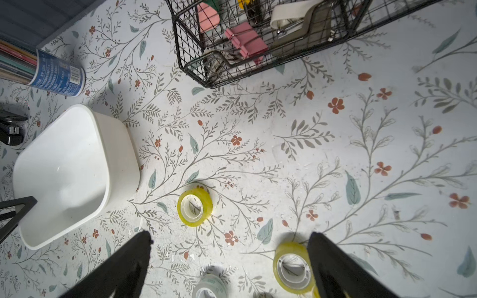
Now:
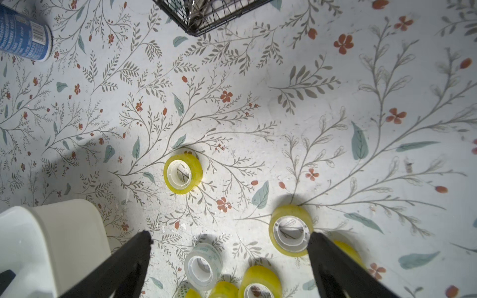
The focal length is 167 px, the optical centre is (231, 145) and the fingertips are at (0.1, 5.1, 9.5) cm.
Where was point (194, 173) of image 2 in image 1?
[205, 207]
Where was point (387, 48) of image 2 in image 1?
[372, 112]
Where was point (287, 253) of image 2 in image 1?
[289, 289]
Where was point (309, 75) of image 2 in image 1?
[308, 129]
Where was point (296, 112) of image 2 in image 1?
[297, 159]
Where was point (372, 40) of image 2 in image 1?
[359, 104]
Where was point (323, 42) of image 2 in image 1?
[319, 102]
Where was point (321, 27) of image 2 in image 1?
[317, 90]
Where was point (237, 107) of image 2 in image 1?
[246, 150]
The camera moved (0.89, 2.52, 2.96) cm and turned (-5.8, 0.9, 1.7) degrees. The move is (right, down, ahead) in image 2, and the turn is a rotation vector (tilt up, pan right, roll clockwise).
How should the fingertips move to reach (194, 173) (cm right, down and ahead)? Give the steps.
Match in image 1: (205, 207)
Lens distortion: small, but non-square pixels can throw off triangulation
Depth ~ 20.8 cm
Right of the camera ~ -4.6 cm
Down from the camera ~ 3.2 cm
From the fingertips = (right, down, depth) - fingertips = (-4.6, 3.2, 20.8) - (0.1, 5.1, 9.5) = (-4.7, -1.9, 11.3) cm
Between the fingers? no
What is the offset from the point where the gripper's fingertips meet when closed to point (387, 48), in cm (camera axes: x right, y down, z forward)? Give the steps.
Match in image 1: (372, 112)
Lens distortion: small, but non-square pixels can throw off triangulation
Depth ~ 15.3 cm
Right of the camera ~ 14.4 cm
Down from the camera ~ -8.3 cm
From the fingertips = (right, down, depth) - fingertips = (14.4, -8.3, 15.3) - (0.1, 5.1, 9.5) = (14.3, -13.4, 5.8) cm
Between the fingers? no
